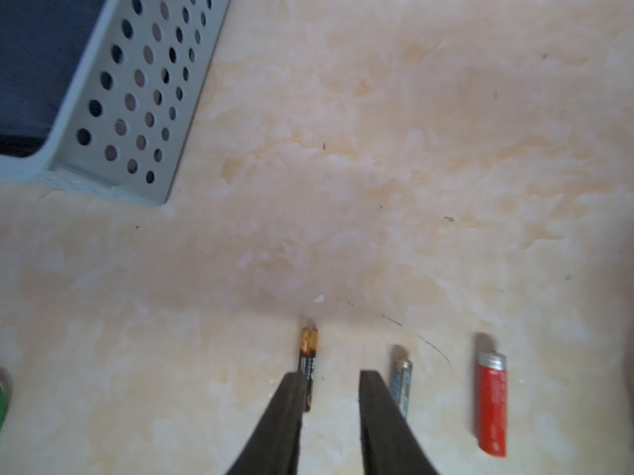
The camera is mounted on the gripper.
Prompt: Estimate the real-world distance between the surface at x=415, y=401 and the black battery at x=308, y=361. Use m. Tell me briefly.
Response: The distance of the surface at x=415, y=401 from the black battery at x=308, y=361 is about 0.067 m.

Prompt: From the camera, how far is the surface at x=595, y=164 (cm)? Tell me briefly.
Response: The surface at x=595, y=164 lies at roughly 17.2 cm from the camera.

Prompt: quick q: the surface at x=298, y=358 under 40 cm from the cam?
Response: yes

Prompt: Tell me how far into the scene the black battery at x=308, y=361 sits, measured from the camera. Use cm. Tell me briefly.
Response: Measured from the camera, the black battery at x=308, y=361 is 16.0 cm away.

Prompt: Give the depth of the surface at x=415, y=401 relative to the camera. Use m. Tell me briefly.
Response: The range from the camera to the surface at x=415, y=401 is 0.157 m.

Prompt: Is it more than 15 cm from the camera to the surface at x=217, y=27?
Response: yes

